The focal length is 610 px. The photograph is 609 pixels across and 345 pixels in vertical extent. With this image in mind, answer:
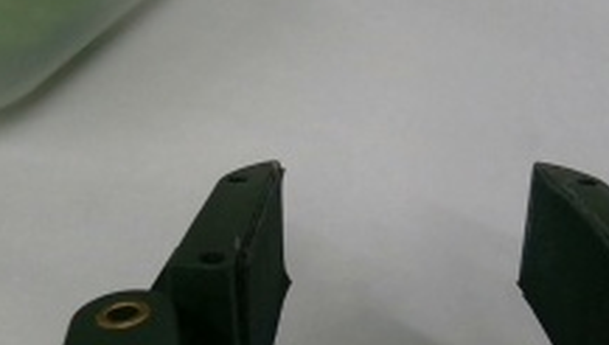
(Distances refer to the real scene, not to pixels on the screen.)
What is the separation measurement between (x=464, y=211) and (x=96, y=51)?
10.9 centimetres

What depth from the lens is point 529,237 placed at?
97mm

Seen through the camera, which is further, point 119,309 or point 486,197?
point 486,197

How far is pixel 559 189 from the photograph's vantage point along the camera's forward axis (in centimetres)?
8.6

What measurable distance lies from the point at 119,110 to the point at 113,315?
0.321ft

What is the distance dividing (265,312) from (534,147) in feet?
0.328

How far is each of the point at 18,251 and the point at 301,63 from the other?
0.283 feet

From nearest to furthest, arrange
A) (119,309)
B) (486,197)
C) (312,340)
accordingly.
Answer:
(119,309) → (312,340) → (486,197)

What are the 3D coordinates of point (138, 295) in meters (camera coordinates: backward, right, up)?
(-0.073, -0.019, -0.015)

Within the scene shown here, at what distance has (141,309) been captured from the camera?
0.070 metres

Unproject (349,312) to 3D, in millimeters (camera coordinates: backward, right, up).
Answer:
(-123, 9, -29)

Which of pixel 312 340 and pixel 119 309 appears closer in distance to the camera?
pixel 119 309

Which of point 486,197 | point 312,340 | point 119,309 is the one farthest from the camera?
point 486,197

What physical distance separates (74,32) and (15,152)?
34mm

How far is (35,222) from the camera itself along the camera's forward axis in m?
0.137

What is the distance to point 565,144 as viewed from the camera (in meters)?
0.156

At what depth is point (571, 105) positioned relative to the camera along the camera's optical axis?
16.5cm

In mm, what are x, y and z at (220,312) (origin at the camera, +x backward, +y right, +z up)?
(-71, -10, -16)

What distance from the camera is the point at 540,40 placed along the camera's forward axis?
184mm

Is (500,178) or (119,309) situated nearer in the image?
(119,309)

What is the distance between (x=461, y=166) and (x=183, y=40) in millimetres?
87

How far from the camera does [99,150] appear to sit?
0.495ft

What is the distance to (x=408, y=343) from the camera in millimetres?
119
